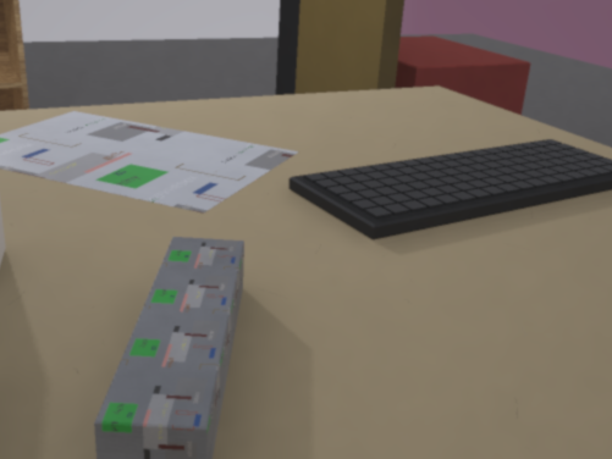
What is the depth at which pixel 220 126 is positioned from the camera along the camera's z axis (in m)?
0.896

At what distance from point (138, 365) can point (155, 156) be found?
444 millimetres

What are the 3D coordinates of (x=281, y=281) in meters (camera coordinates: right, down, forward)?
(-0.017, 0.037, 0.529)

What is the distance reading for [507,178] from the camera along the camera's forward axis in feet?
2.372

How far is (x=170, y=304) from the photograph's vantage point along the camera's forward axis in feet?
1.358

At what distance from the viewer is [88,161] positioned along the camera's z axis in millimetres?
744

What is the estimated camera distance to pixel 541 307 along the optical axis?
1.699 feet

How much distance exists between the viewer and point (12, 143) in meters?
0.783

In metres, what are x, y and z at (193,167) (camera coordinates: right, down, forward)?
(-0.112, -0.061, 0.747)

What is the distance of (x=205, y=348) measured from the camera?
0.374 meters

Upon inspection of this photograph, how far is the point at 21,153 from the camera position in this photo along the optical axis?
29.74 inches
